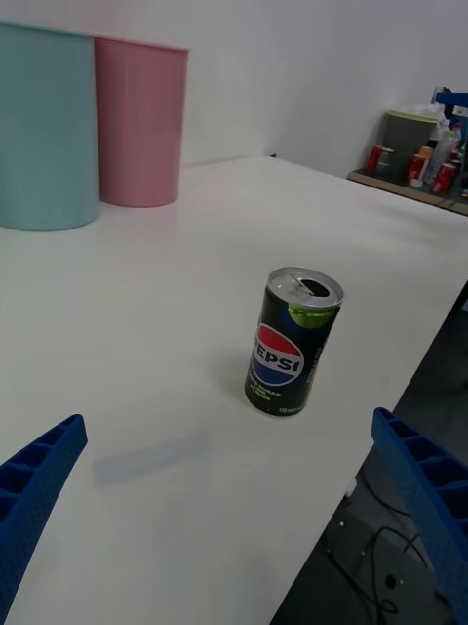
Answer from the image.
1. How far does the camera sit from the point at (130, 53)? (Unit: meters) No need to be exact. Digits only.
0.50
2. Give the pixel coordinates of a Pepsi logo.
(290, 345)
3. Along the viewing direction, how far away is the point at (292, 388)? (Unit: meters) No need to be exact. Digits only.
0.28
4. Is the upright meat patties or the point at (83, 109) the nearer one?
not in this picture
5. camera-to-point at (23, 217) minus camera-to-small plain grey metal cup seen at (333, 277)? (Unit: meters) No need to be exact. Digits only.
no small plain grey metal cup in view
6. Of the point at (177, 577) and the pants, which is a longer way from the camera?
no pants in view
